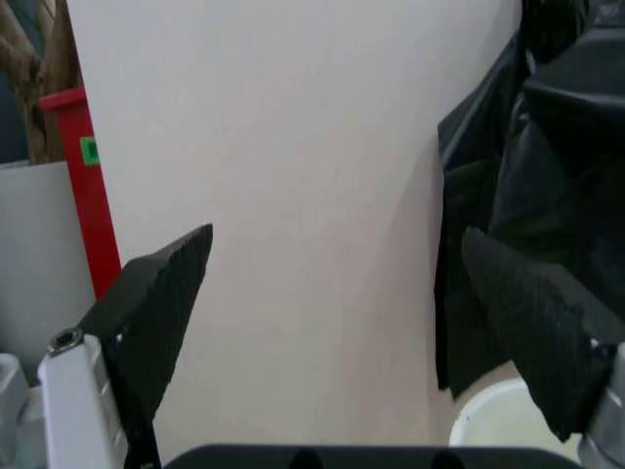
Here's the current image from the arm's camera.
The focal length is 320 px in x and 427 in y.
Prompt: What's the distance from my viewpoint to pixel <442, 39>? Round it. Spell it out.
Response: Forty centimetres.

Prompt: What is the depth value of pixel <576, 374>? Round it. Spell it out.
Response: Eight centimetres.

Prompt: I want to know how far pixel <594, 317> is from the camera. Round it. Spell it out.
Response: Eight centimetres.

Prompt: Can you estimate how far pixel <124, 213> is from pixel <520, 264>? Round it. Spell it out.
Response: Fifty-one centimetres.

